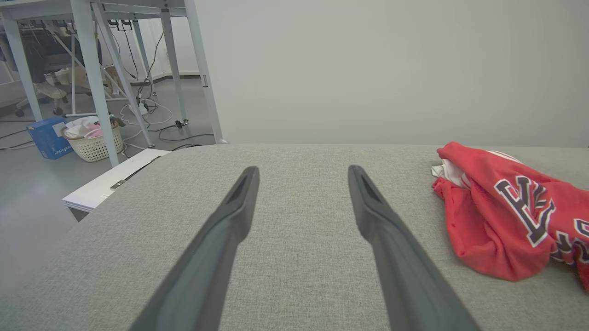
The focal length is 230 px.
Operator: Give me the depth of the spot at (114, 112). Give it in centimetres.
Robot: around 183.0 cm
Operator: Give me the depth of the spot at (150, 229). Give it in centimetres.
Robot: around 27.5 cm
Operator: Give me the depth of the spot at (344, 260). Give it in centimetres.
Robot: around 22.5 cm
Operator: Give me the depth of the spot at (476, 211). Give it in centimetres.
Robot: around 24.4 cm
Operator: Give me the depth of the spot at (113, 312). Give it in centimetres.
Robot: around 19.2 cm
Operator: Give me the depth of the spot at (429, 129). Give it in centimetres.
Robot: around 64.3 cm
